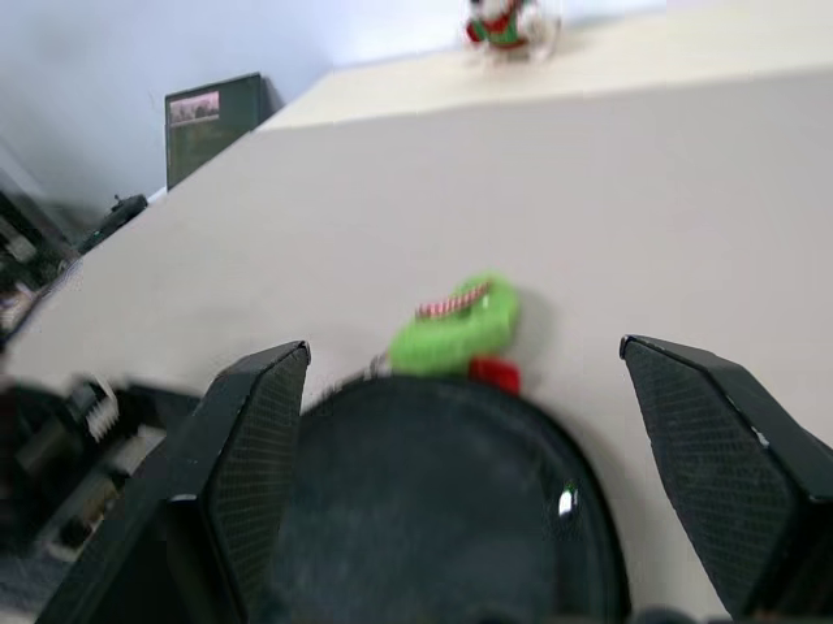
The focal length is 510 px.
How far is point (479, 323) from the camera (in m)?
0.244
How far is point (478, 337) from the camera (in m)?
0.241
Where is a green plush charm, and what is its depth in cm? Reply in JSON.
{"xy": [466, 325], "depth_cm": 24.7}
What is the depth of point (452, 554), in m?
0.186
